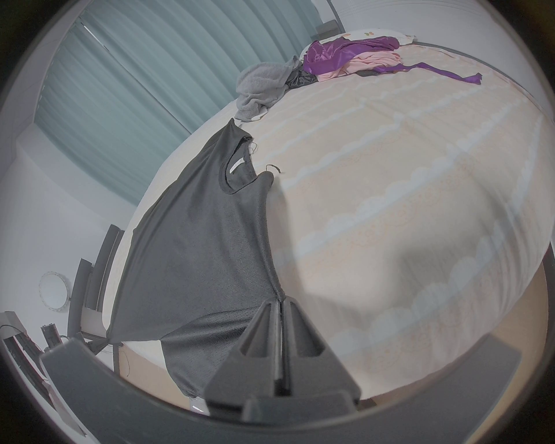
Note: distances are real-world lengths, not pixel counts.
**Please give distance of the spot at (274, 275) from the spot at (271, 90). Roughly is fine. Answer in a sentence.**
The distance separating the spot at (274, 275) and the spot at (271, 90) is roughly 48 cm.

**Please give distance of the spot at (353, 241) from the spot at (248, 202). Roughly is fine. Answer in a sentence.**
The distance separating the spot at (353, 241) and the spot at (248, 202) is roughly 12 cm.

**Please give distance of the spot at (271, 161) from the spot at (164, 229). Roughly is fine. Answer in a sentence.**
The distance separating the spot at (271, 161) and the spot at (164, 229) is roughly 26 cm.

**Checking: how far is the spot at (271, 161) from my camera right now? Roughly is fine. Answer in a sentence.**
The camera sees the spot at (271, 161) at a depth of 20 cm.

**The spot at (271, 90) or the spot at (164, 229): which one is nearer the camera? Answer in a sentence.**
In this photo, of the spot at (271, 90) and the spot at (164, 229), the one closer to the camera is the spot at (164, 229).

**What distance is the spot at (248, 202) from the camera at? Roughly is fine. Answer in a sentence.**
The distance from the camera to the spot at (248, 202) is 17 cm.

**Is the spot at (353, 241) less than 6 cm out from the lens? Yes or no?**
no

